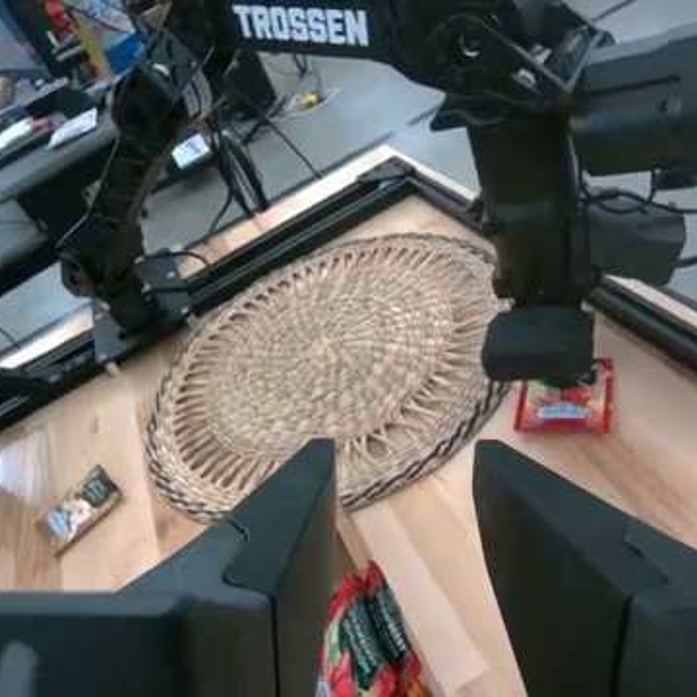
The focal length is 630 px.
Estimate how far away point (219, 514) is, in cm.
49.7
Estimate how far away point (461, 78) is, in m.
0.324
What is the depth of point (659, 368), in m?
0.446
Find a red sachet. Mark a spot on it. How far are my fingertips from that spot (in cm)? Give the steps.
Where the fingertips would meet: pixel (406, 461), depth ~ 10.9 cm
Red sachet: pixel (572, 409), depth ~ 43.3 cm
Ahead = object depth - fingertip depth = 43.3 - 10.9 = 32.4 cm
Right of the fingertips ~ 14.6 cm
Down from the fingertips ~ 2.0 cm
Straight-line distance = sqrt(ahead**2 + right**2 + down**2) = sqrt(32.4**2 + 14.6**2 + 2.0**2) = 35.6 cm
